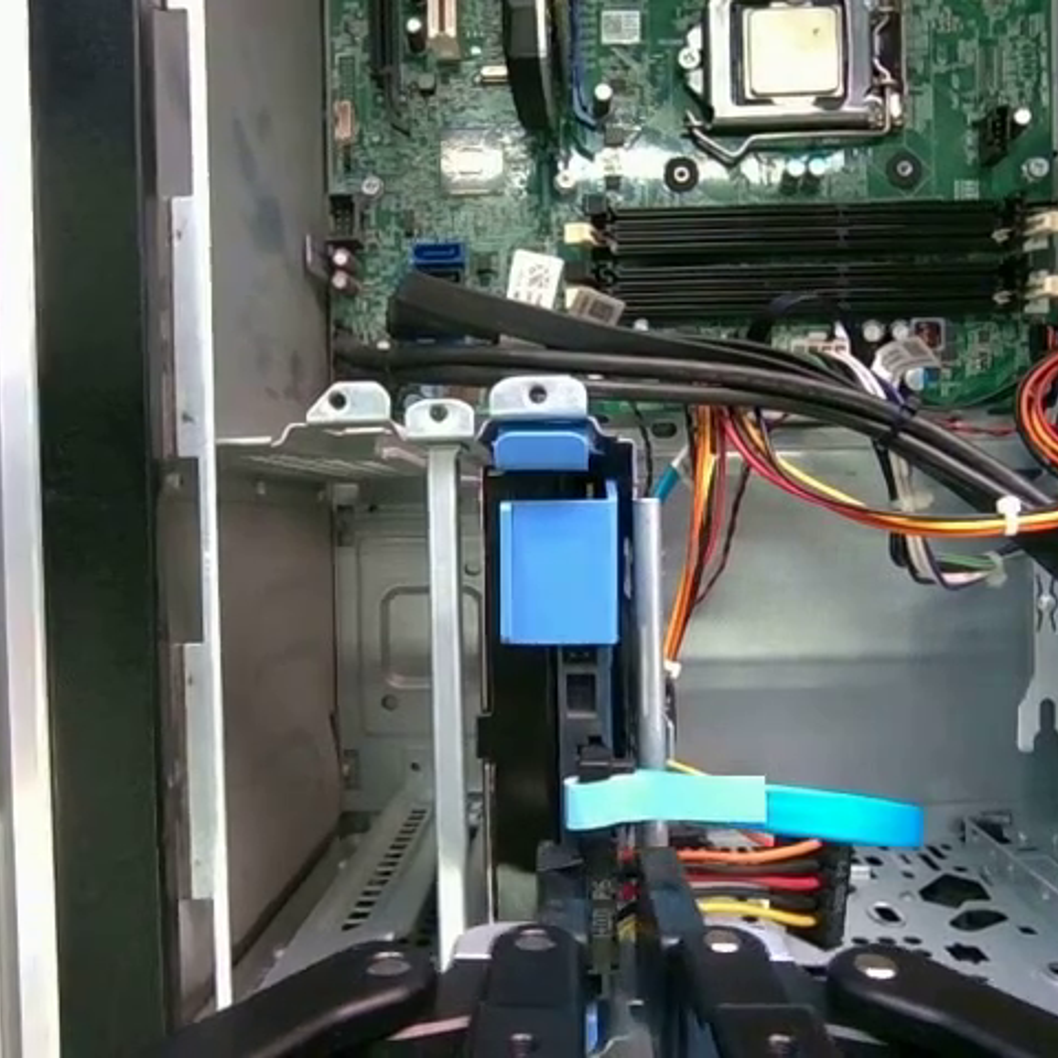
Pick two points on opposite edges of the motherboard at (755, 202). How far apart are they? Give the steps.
Actual size: about 23.7 cm
Endpoints: (329, 202), (1052, 202)
Size in pixels = 1052 - 329 = 723 px
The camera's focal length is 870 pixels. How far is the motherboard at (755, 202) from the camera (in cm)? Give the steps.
Depth = focal length * actual size / size in pixels = 870 * 23.7 / 723 = 28.5 cm
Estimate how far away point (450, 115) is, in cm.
29.5
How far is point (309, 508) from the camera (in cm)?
28.2
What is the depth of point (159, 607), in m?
0.143
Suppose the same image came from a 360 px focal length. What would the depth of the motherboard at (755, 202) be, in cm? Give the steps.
Depth = focal length * actual size / size in pixels = 360 * 23.7 / 723 = 11.8 cm
